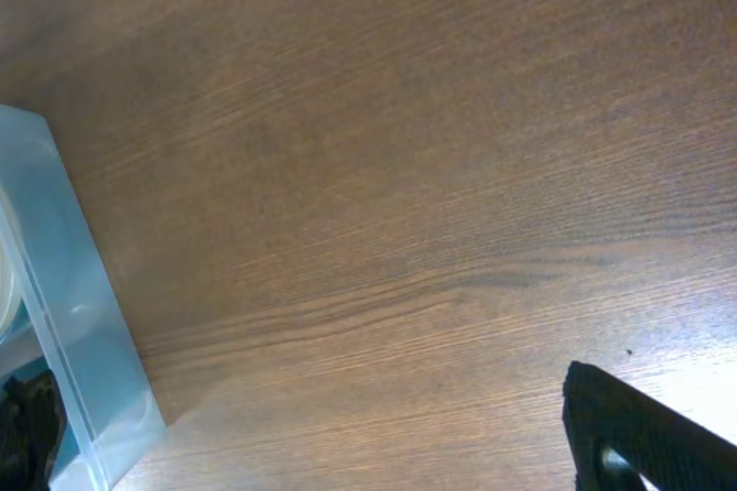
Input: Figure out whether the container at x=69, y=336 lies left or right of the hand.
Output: Left.
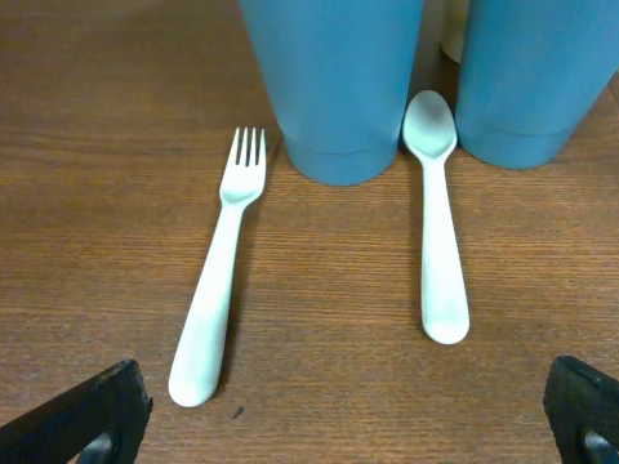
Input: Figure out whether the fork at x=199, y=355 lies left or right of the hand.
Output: Left.
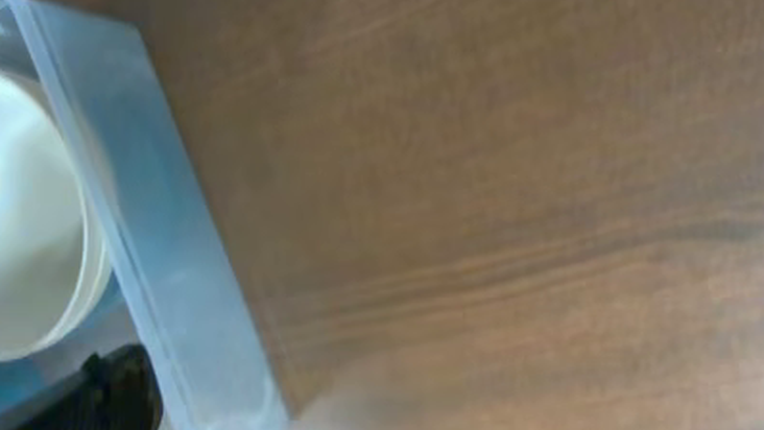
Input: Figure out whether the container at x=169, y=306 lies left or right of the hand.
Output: Left.
